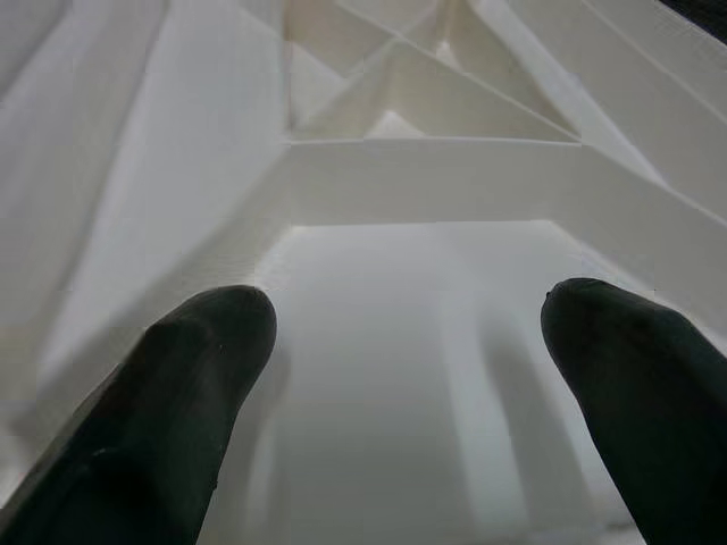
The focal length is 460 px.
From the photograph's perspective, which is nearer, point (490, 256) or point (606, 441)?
point (606, 441)

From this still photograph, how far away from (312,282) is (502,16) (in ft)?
0.636

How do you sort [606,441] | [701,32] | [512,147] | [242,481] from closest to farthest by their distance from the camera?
[606,441]
[242,481]
[512,147]
[701,32]

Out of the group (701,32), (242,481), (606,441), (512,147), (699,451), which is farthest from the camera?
(701,32)

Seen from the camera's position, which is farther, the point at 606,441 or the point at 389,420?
the point at 389,420

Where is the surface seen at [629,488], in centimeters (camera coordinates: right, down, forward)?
(4.4, 3.6, 7.6)

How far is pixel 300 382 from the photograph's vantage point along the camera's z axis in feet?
0.410

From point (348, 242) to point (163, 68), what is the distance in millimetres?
105

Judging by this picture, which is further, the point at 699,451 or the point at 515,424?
the point at 515,424

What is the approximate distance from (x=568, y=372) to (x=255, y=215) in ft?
0.324

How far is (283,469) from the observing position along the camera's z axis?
112mm

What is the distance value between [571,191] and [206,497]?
5.94 inches

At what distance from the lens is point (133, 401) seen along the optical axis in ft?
0.199

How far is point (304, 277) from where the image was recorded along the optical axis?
145mm

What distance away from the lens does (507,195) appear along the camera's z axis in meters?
0.166

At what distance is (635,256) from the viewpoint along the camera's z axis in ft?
0.526

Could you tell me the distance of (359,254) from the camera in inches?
6.03

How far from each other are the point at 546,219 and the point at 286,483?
5.01 inches

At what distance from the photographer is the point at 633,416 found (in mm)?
75

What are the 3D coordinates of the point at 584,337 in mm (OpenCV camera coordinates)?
(42, 12, 87)

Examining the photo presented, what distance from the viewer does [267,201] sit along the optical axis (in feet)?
0.485

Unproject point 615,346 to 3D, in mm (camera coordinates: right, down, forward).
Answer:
(42, 13, 78)

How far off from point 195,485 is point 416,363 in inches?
2.96
